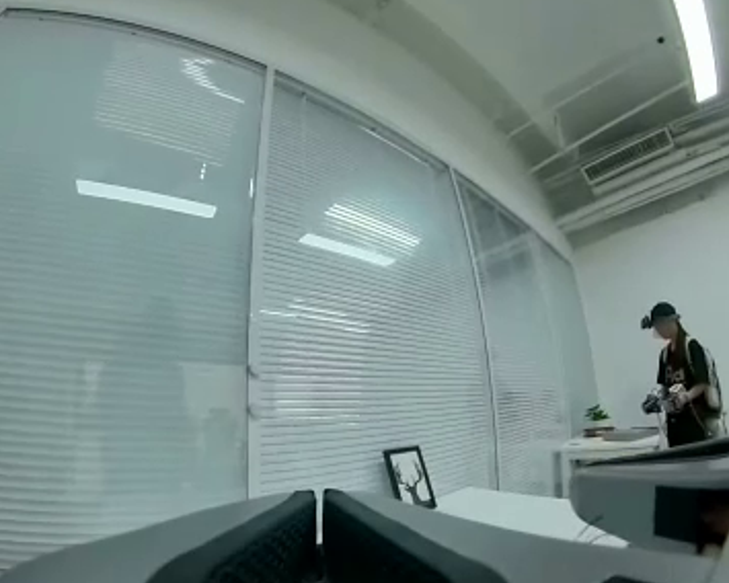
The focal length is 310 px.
Q1. Does pixel x=241, y=167 appear closer to the camera than pixel x=128, y=144 in this picture?
[A] Yes
[B] No
A1. [B] No

Q2. Does pixel x=181, y=432 appear closer to the camera than pixel x=582, y=276 in this picture?
[A] No
[B] Yes
A2. [B] Yes

Q3. Does pixel x=126, y=222 appear closer to the camera than pixel x=415, y=368 in this picture?
[A] No
[B] Yes
A3. [B] Yes

Q4. i need the depth for pixel x=265, y=226
[A] 44.7 cm
[B] 86.9 cm
A4. [B] 86.9 cm

